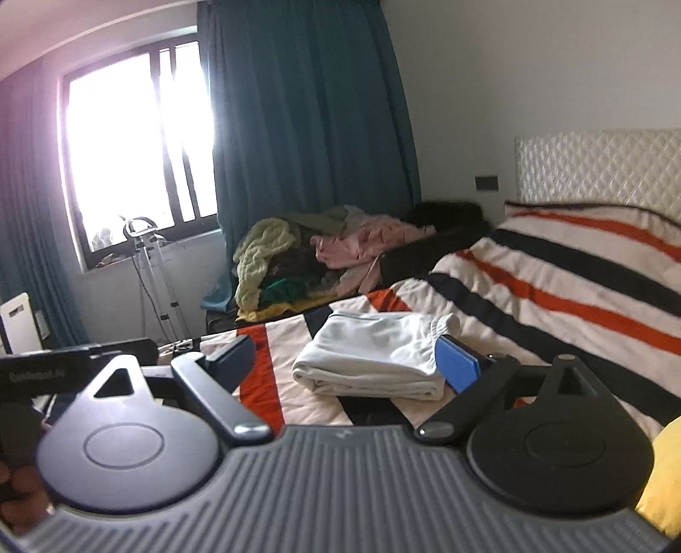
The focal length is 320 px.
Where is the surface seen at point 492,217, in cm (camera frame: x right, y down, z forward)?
(83.7, -27.4, 168.8)

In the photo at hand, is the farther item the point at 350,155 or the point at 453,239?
the point at 350,155

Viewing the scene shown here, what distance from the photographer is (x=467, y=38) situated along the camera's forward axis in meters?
1.358

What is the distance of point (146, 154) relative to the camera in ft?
5.700

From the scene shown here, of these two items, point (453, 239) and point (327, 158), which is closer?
point (453, 239)

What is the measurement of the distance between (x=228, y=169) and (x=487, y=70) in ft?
5.223

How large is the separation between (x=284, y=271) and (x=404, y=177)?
1163mm

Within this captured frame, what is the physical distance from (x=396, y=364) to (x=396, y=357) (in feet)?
0.178

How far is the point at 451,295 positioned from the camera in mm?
888

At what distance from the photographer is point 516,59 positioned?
1149 millimetres

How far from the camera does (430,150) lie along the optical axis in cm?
202.5

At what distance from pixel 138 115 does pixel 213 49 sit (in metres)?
0.689

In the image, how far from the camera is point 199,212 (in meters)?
1.927

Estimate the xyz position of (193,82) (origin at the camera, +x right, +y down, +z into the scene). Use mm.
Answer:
(-1066, -1256, 1730)

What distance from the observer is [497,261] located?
1.027 meters

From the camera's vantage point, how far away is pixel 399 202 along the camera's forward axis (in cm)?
223.2

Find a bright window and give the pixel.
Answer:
(128, 141)

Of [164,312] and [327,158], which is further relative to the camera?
[327,158]
